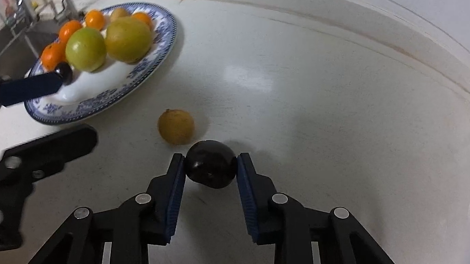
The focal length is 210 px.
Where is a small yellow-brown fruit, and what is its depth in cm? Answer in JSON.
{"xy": [176, 126], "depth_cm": 13.8}
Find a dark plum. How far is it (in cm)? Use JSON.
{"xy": [211, 164], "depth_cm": 10.7}
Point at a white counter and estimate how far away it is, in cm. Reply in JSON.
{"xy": [310, 141], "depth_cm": 14.4}
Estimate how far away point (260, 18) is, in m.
0.25
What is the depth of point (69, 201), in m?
0.12
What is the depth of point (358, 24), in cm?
21.6
